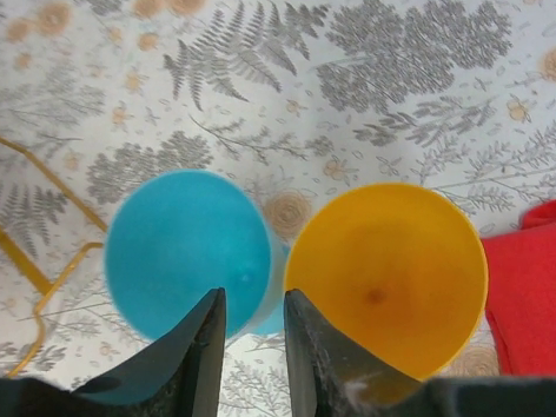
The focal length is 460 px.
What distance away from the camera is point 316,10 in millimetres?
419

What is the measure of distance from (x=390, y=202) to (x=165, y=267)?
0.430 ft

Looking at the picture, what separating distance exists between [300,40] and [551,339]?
0.995 ft

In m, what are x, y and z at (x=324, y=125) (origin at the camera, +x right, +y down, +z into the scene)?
(0.038, -0.068, 0.390)

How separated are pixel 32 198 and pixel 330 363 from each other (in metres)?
0.42

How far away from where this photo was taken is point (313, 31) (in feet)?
1.36

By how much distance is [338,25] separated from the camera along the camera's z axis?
0.41 metres

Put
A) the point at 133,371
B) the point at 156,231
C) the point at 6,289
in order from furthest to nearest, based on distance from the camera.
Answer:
1. the point at 6,289
2. the point at 156,231
3. the point at 133,371

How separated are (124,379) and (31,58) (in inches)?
19.29

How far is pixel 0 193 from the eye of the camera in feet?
1.43

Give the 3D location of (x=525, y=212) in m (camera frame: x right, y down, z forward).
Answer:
(0.181, 0.004, 0.344)

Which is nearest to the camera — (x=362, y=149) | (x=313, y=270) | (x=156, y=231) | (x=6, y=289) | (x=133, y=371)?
(x=133, y=371)

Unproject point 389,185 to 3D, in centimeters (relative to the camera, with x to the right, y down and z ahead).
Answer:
(4.8, -1.0, 20.2)

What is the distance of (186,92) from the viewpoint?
0.42 meters

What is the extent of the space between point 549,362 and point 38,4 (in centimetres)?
56.2

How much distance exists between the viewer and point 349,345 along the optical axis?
0.307 ft

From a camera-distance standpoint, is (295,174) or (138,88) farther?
(138,88)

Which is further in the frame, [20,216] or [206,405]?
[20,216]

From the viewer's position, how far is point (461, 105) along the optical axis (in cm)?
37.3

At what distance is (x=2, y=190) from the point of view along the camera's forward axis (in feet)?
1.43

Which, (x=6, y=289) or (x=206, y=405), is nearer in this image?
(x=206, y=405)

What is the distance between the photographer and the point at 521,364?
304 millimetres
